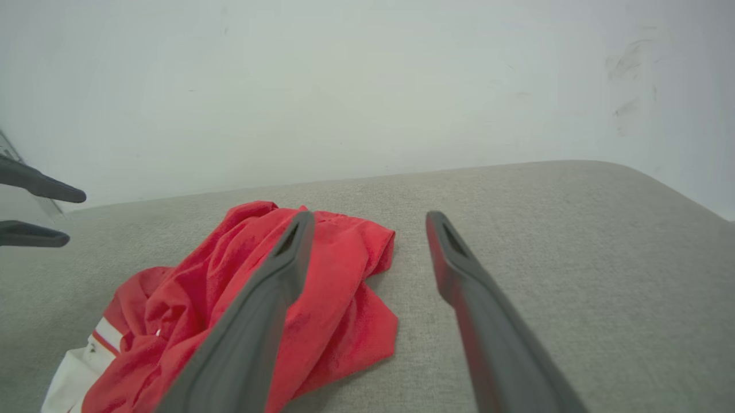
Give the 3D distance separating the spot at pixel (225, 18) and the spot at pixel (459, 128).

19.0 inches

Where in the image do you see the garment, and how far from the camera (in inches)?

(344, 310), 6.8 inches

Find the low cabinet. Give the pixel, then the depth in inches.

not visible

